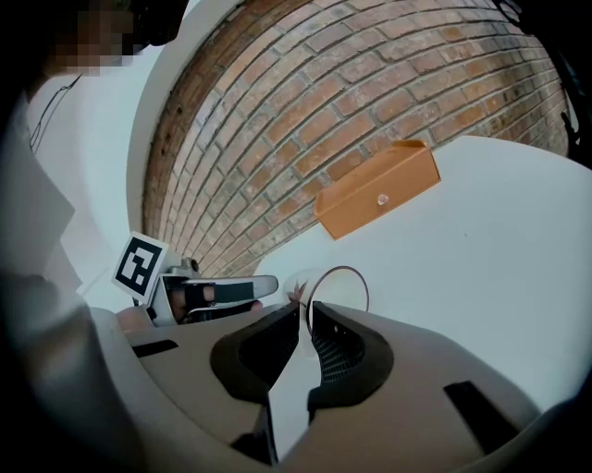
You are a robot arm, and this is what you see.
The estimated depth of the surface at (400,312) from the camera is 11.3 cm.
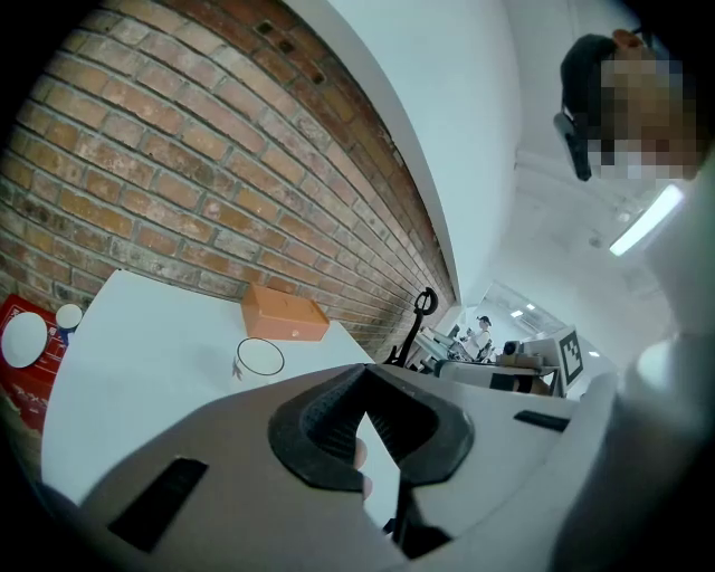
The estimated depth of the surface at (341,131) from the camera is 37.0 cm.
